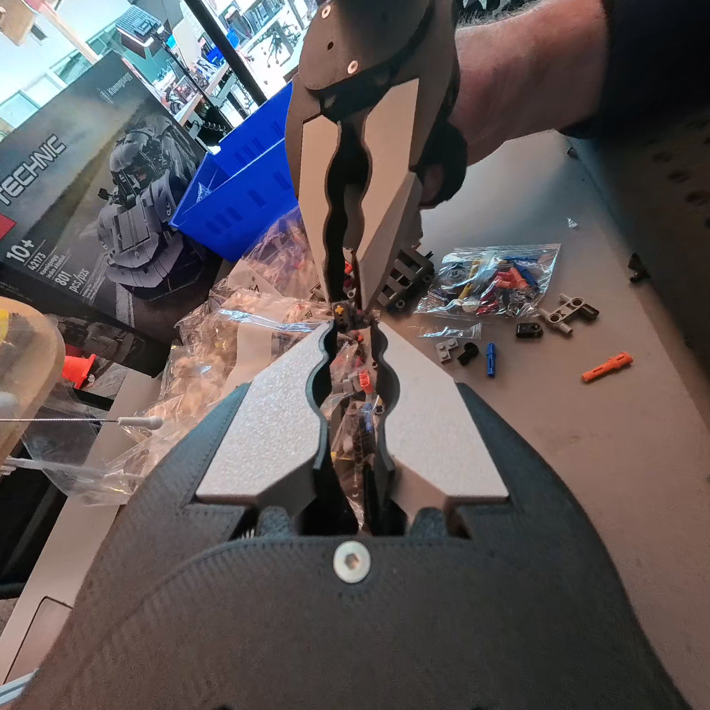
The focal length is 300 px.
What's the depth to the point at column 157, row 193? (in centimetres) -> 46.0 cm
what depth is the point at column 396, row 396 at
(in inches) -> 3.6 in
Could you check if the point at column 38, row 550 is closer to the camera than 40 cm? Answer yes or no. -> no
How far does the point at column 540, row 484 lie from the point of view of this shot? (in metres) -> 0.065 m
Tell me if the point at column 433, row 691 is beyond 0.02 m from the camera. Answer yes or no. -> yes
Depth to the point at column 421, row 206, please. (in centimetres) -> 17.0 cm
